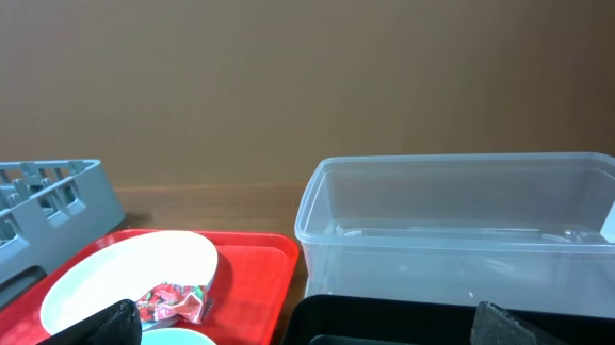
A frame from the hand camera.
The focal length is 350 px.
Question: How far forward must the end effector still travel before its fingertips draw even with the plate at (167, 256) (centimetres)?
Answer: approx. 29.6 centimetres

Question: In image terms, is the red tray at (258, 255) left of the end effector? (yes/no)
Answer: yes

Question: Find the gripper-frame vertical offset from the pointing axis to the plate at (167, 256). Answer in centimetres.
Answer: down by 18.9 centimetres

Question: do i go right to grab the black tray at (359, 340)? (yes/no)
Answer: yes

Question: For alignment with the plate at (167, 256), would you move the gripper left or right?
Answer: left

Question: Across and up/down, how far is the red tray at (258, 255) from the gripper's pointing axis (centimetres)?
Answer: left by 6.2 centimetres and down by 18.4 centimetres

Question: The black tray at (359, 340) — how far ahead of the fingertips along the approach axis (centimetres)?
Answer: approx. 15.3 centimetres

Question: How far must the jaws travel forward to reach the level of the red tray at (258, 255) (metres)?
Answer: approx. 0.292 metres

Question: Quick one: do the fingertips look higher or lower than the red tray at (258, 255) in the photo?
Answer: lower

